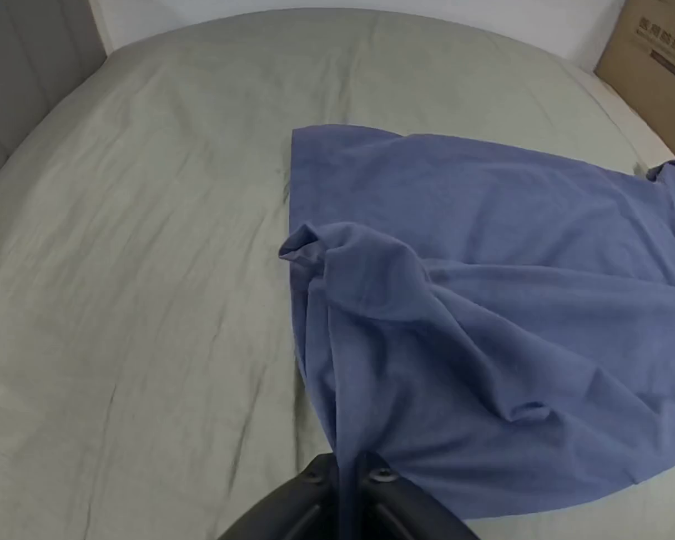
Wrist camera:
**Question:** How far away does the surface at (246, 69) sit from the point where this was shot?
A. 52.8 cm B. 37.4 cm
**Answer:** B

**Question:** I want to know how far the surface at (356, 134) is from the camera.
A. 26.4 cm B. 8.4 cm C. 14.9 cm
**Answer:** A

**Question:** Give the depth of the surface at (258, 230) relative to the camera.
A. 20.8 cm B. 14.4 cm
**Answer:** A

**Question:** Which one is deeper in the image, the surface at (543, 339) or the surface at (96, 459)?
A. the surface at (543, 339) B. the surface at (96, 459)
**Answer:** A

**Question:** Is the surface at (447, 88) nearer to the point the photo was taken from than the surface at (454, 386)?
A. Yes B. No
**Answer:** B

